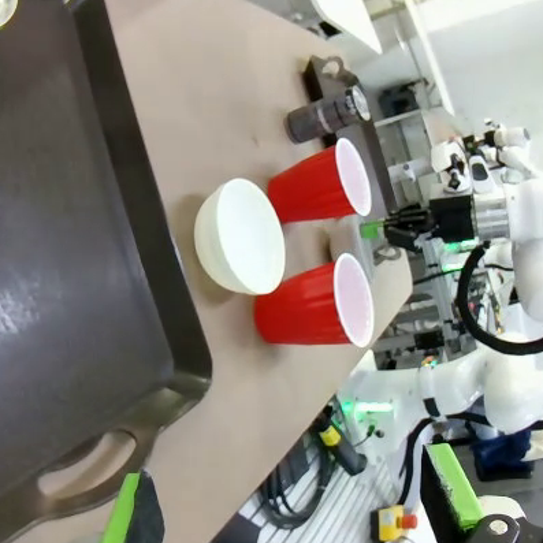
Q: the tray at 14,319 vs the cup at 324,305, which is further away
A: Probably the cup.
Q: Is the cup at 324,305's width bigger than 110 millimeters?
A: Nope.
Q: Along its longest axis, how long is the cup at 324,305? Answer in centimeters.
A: Around 12.8 centimeters long.
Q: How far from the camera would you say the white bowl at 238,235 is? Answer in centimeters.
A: Somewhere near 46.5 centimeters.
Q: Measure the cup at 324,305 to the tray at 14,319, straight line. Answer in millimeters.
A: It comes to 289 millimeters.
